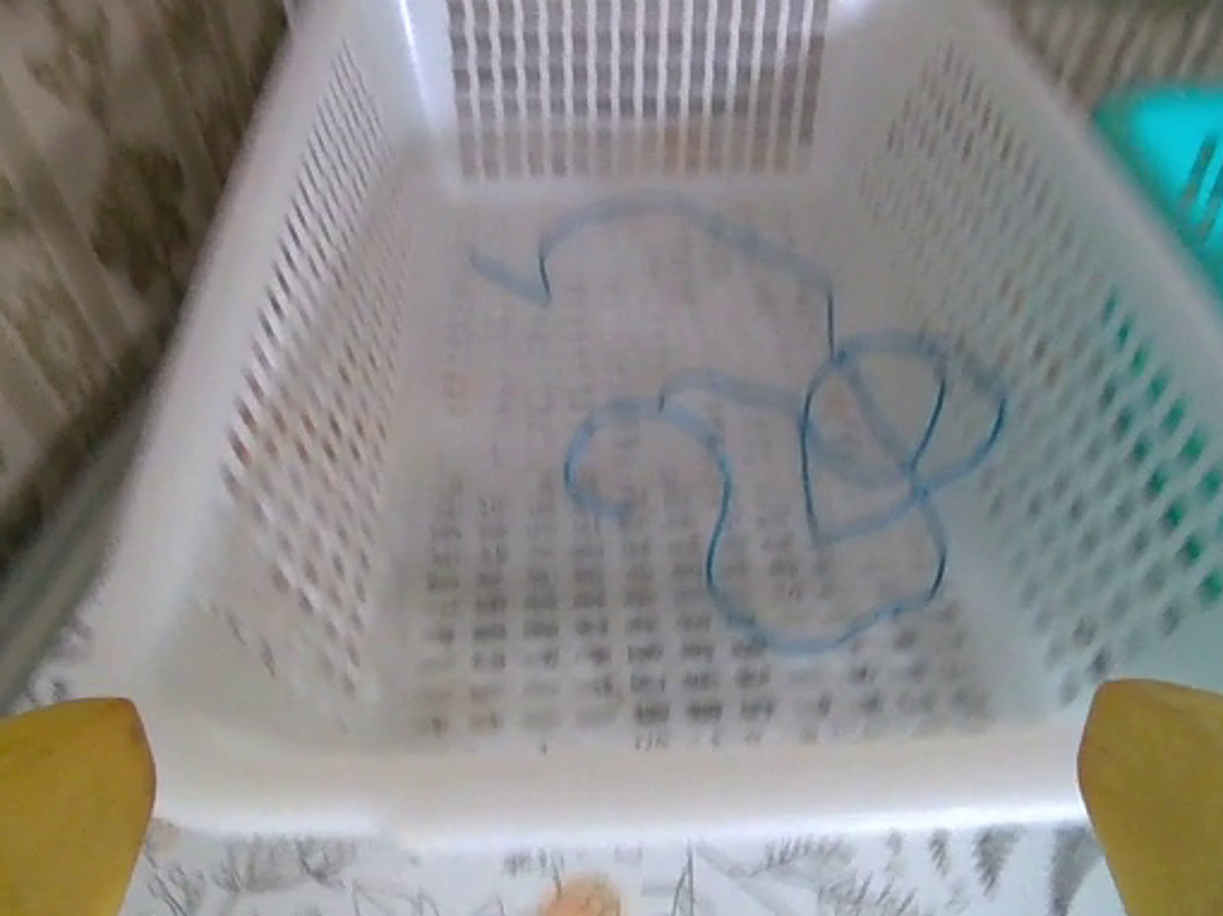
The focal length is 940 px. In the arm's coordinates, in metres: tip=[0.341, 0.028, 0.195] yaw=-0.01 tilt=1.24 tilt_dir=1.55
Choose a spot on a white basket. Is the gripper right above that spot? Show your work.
White basket: pixel (543, 782)
Where the gripper would land: below the picture
Error right in the picture ≈ -0.010 m
Error up in the picture ≈ 0.026 m
Picture right, in the arm's axes = (cos(yaw), sin(yaw)) = (cos(-0.01), sin(-0.01)) = (1.000, -0.010)
Picture up, in the arm's axes = (-sin(yaw), cos(yaw)) = (0.010, 1.000)
Move = error right * picture right + error up * picture up = -0.010 * (1.000, -0.010) + 0.026 * (0.010, 1.000) = (-0.010, 0.026) m
Target = tip + move = (0.341, 0.028) + (-0.010, 0.026) = (0.331, 0.054) m
Distance to move = sqrt((-0.010)^2 + 0.026^2) = 0.028 m
Lined up (within 0.02 m)? 0.028 >= 0.02, so no
